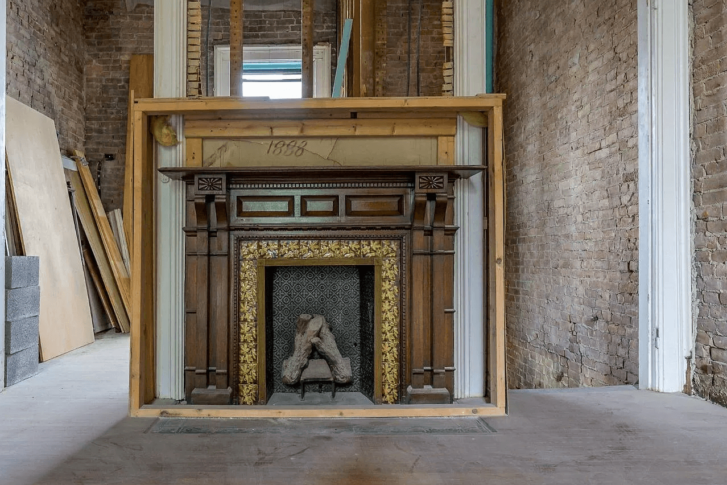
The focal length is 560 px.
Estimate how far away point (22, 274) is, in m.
4.117
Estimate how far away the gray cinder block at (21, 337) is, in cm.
414.1
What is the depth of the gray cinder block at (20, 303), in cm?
411.3
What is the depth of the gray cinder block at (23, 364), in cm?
417.2
